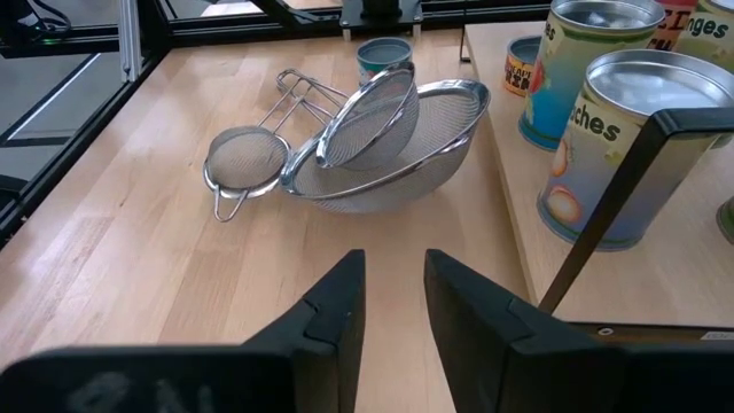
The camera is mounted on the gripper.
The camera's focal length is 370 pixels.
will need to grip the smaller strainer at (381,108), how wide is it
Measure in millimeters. 91 mm.
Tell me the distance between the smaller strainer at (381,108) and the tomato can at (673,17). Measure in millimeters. 234 mm.
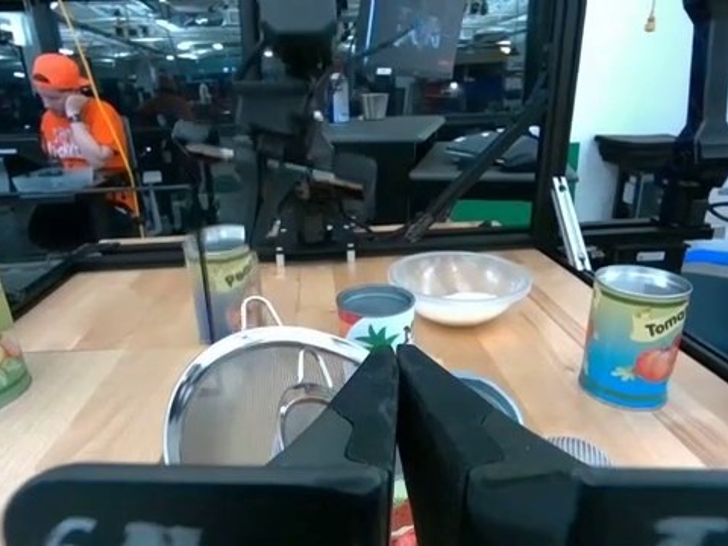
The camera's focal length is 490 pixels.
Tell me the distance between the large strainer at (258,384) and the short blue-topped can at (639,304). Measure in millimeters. 282 mm.
